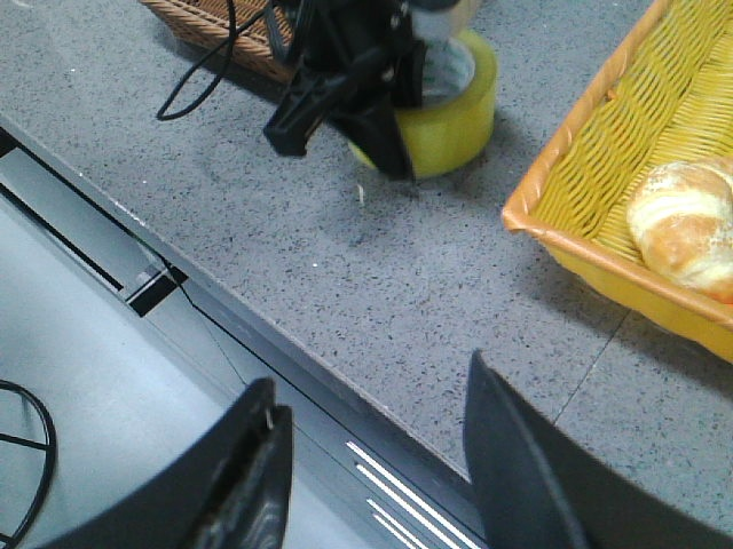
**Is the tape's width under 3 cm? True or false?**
False.

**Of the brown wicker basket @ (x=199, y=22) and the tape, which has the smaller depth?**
tape

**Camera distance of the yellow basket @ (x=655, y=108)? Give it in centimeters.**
40.5

